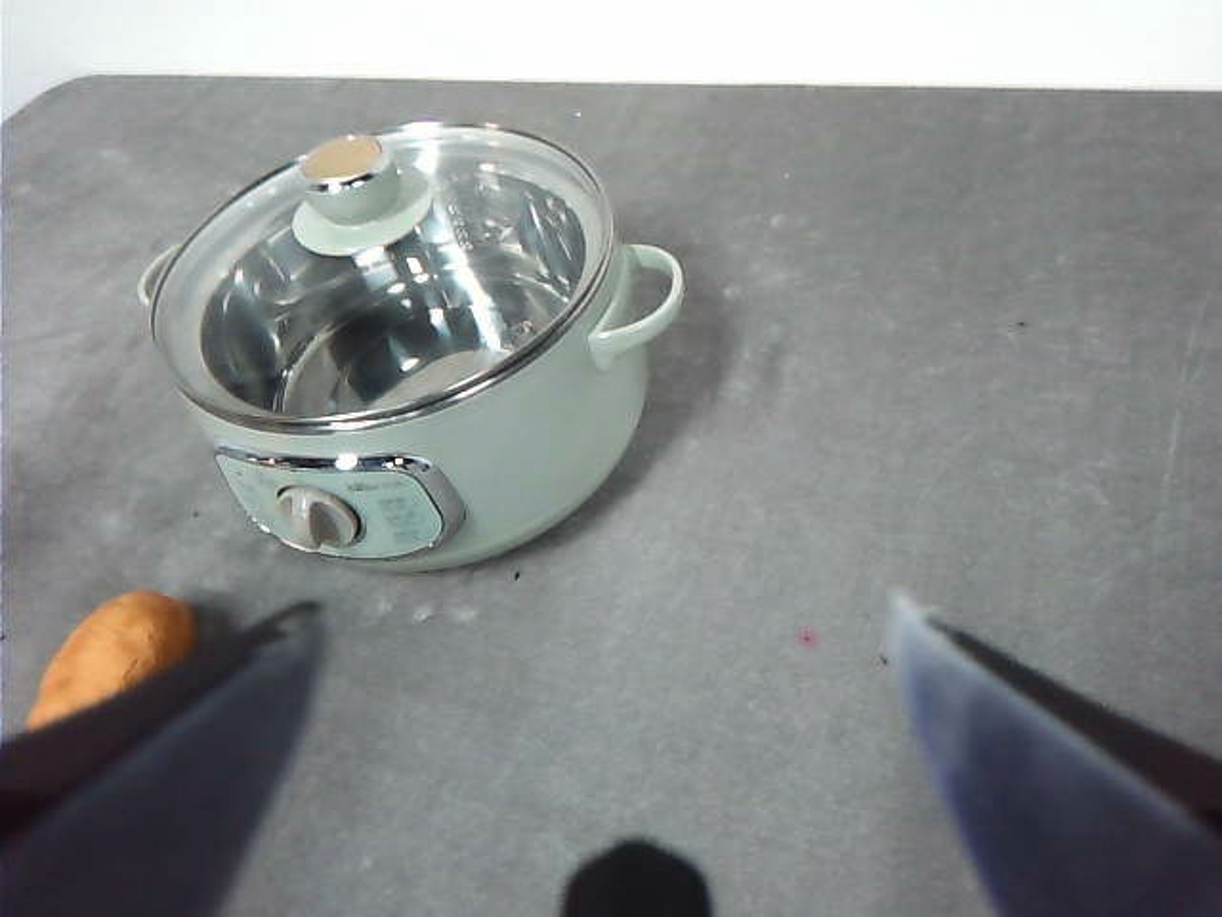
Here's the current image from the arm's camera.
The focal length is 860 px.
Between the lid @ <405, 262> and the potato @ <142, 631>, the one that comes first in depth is the potato.
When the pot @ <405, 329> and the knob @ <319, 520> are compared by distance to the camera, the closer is the knob.
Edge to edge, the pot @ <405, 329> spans 9 inches.
